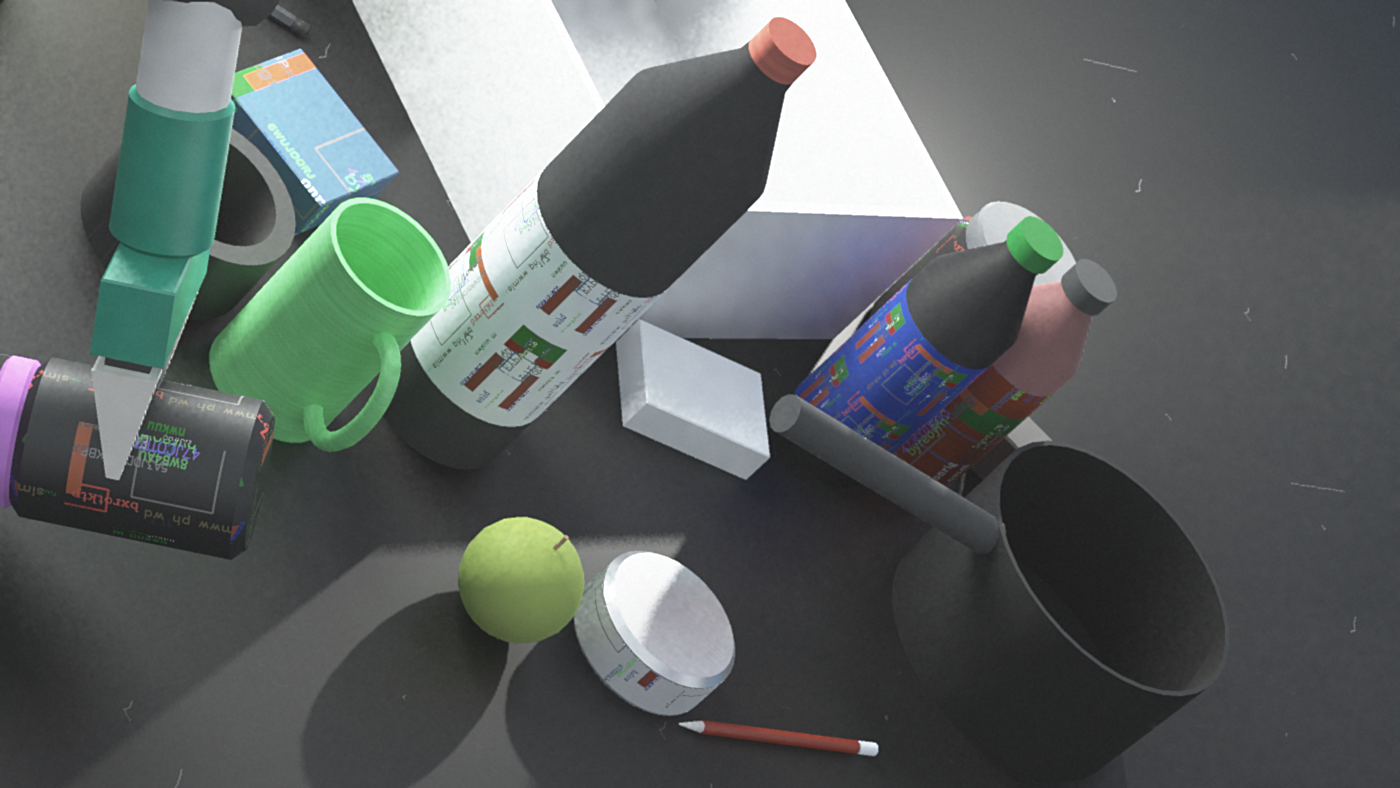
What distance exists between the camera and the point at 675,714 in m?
2.399

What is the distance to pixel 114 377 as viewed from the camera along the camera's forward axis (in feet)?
6.767

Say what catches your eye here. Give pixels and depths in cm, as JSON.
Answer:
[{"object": "bottle", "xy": [594, 244], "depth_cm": 230.5}, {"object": "box", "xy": [308, 137], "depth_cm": 245.7}]

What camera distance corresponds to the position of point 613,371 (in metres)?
2.551

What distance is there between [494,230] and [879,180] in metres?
0.382

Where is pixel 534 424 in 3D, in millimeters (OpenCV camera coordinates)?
(-89, 16, 2479)

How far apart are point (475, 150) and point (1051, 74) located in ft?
2.056

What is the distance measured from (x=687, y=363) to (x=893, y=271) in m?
0.165

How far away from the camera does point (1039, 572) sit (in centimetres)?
268.2

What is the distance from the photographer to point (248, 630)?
2242mm

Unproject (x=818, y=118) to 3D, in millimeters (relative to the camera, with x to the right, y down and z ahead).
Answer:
(70, -162, 2703)

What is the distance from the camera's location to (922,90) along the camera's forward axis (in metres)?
2.933

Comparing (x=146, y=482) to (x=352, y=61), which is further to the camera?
(x=352, y=61)

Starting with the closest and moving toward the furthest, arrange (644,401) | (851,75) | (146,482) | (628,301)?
(146,482) < (628,301) < (644,401) < (851,75)

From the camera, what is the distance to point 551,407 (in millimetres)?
2497

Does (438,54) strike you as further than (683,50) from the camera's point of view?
No

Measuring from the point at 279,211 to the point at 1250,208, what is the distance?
94.3 cm

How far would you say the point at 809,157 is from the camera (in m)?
2.708
